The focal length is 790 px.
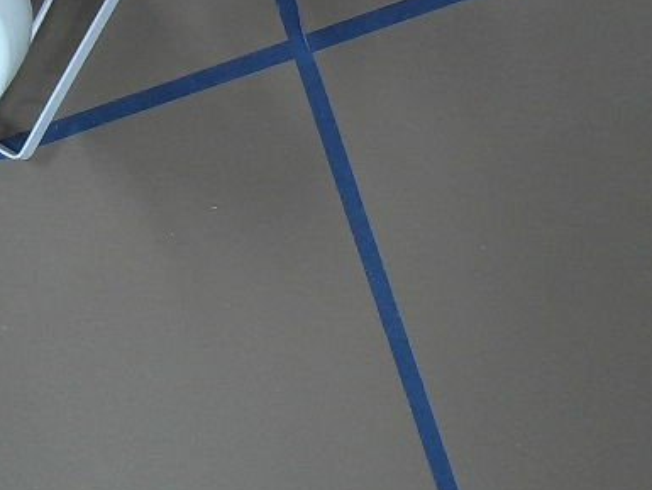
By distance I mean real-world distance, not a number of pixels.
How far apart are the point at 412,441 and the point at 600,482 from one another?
0.097 m

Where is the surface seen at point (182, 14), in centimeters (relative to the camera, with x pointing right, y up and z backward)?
(-7.3, 11.7, -39.1)

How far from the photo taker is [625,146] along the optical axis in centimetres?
40.4

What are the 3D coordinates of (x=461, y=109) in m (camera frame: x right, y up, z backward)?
(0.068, 0.068, -0.400)

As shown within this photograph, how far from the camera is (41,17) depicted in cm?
38.3

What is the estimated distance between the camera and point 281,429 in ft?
1.353

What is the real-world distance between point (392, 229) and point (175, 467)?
0.167m

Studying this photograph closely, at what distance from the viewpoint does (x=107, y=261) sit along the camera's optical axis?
401 mm

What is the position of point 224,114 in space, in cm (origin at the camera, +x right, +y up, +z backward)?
(-5.2, 6.7, -39.6)

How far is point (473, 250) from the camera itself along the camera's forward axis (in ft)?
1.335

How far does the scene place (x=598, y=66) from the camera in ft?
1.313

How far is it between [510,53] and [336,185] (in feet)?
0.357

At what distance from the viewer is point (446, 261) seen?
16.03 inches

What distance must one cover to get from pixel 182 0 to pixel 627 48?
22.3 cm

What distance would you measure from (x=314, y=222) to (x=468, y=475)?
15.2 centimetres

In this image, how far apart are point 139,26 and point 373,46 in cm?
11.9

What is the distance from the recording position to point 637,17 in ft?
1.308

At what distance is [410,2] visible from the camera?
0.394 meters
